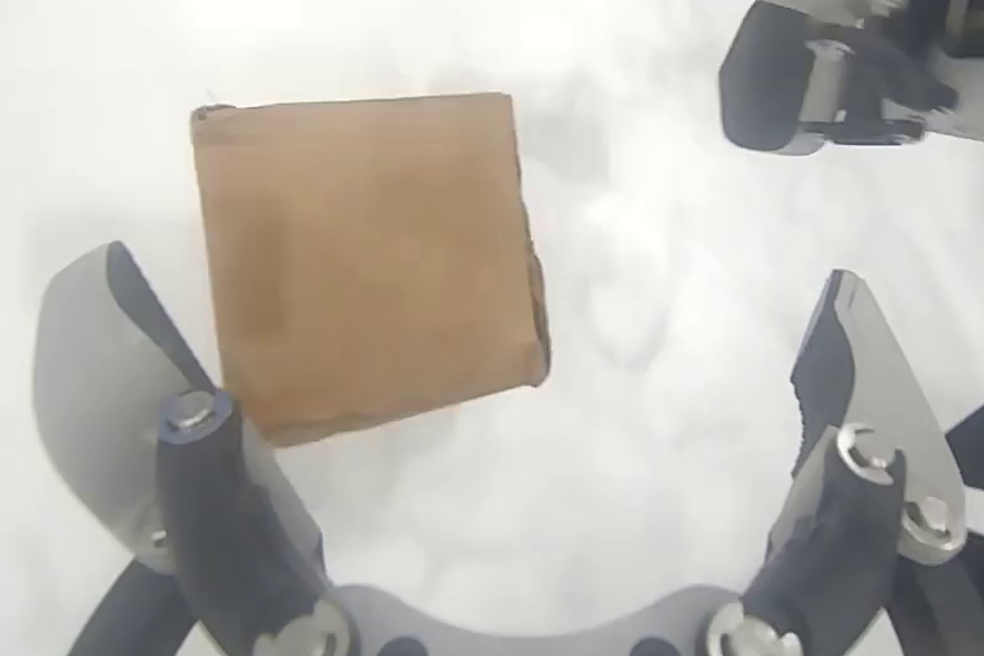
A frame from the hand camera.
Estimate the cardboard's real width, not how big it looks in the image.
(A) 12 centimeters
(B) 8 centimeters
Answer:
B
